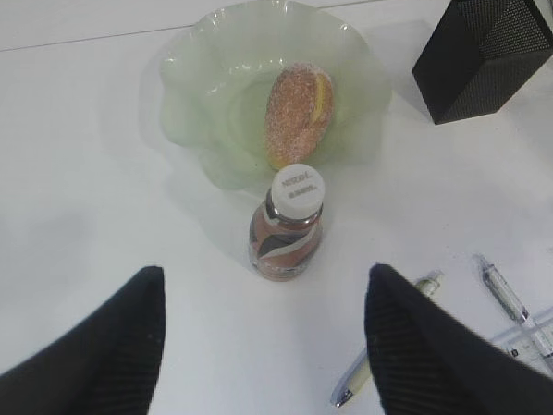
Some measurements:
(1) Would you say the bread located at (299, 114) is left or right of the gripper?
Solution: Right
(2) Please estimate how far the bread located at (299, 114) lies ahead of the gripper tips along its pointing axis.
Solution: 0.301 meters
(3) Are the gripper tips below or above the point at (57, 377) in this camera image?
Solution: Above
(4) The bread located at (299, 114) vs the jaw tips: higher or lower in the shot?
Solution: Higher
